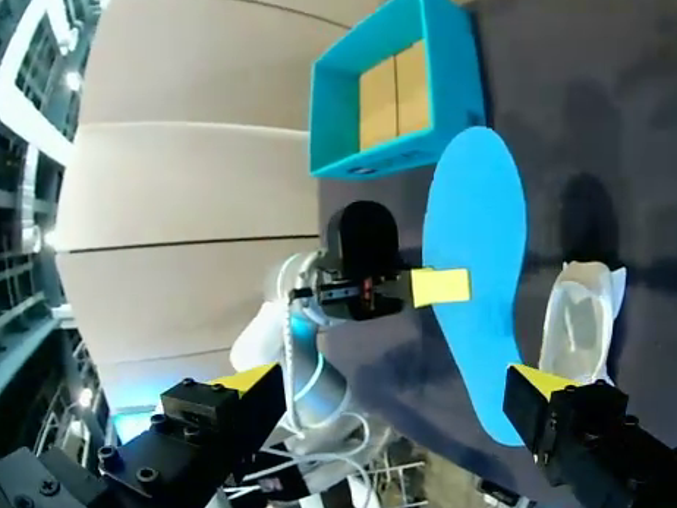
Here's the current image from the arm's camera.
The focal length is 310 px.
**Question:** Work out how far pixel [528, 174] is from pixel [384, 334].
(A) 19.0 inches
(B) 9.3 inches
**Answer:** A

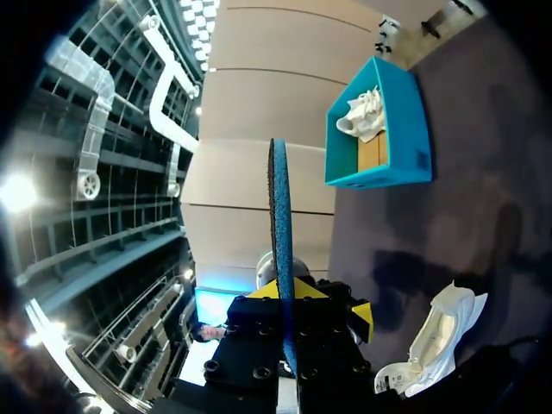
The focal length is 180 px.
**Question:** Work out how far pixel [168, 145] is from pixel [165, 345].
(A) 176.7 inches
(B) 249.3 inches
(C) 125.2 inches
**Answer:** B

